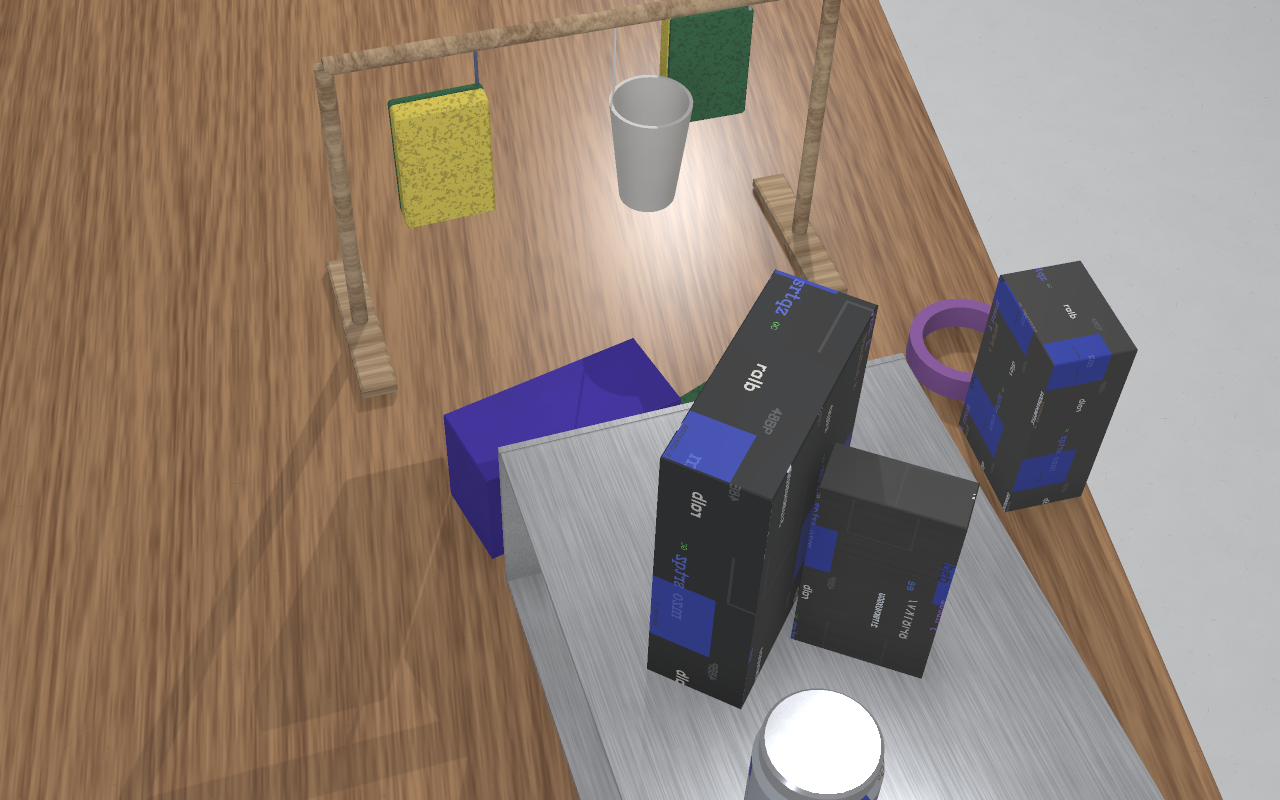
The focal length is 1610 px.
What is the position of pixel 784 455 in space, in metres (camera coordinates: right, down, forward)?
(0.075, 0.029, 0.833)

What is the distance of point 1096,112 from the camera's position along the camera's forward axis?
290.9 centimetres

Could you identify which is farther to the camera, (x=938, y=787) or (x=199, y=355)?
(x=199, y=355)

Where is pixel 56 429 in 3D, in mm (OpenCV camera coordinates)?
(-472, 24, 1300)

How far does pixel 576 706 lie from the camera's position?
3.747ft

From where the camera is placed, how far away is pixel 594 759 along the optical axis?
1.11 metres

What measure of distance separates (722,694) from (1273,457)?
66.17 inches

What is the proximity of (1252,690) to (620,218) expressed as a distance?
1183 mm

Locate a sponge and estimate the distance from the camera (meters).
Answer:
(443, 154), 1.237 meters

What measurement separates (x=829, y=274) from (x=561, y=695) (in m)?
0.48

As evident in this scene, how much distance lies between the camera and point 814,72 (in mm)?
1325

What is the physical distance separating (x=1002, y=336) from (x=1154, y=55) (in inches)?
79.86

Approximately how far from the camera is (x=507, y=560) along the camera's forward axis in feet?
3.90

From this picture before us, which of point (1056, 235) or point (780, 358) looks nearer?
point (780, 358)

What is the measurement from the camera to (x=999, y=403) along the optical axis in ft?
4.08

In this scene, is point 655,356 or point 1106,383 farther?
point 655,356

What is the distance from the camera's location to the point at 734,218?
58.61 inches

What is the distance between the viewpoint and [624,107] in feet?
4.23
